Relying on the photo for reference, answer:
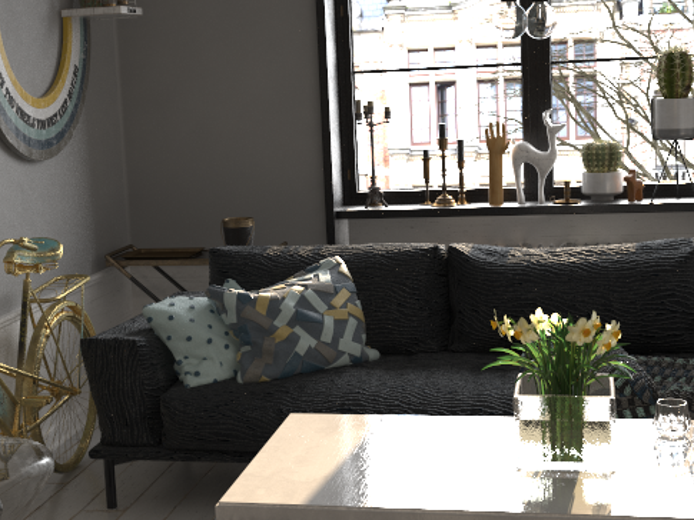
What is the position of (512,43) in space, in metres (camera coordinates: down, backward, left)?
(-6.06, -35.66, -4.62)

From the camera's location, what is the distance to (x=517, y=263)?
4418 millimetres

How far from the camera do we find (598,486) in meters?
2.76

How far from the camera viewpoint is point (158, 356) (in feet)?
13.8

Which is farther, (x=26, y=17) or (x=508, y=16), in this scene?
(x=26, y=17)

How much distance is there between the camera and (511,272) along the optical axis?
4.39 m

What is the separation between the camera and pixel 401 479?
112 inches

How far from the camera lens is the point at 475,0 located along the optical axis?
117 ft

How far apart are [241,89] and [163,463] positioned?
179 centimetres

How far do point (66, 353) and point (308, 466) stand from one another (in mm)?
2375

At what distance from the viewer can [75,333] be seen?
204 inches

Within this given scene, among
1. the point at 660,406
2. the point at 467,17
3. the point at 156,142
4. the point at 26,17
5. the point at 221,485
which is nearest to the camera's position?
the point at 660,406

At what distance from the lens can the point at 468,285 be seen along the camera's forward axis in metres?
4.44

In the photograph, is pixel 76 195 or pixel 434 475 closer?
pixel 434 475

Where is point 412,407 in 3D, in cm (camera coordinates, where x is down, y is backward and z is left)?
(46, -397, -20)

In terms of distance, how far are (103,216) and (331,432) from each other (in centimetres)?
258

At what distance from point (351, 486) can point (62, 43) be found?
2.91m

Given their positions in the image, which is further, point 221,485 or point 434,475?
point 221,485

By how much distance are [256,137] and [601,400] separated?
121 inches

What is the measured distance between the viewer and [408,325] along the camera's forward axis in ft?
14.7

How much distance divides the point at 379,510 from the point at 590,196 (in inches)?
126

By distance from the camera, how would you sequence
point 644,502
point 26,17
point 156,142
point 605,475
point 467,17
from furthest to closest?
point 467,17 > point 156,142 > point 26,17 > point 605,475 > point 644,502

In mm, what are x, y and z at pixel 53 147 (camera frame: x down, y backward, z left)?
(-441, -4903, 1151)
